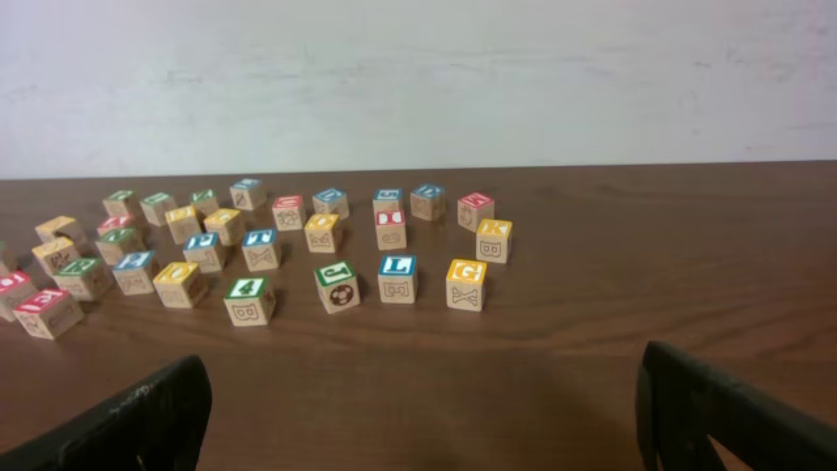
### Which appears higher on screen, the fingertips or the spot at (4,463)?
The fingertips

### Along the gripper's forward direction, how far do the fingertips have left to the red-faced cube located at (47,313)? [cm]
21.8

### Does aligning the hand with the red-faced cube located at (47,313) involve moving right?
No

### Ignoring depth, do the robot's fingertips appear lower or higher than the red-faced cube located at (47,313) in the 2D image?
Lower

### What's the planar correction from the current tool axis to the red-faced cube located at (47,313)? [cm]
left 30.8, down 13.6

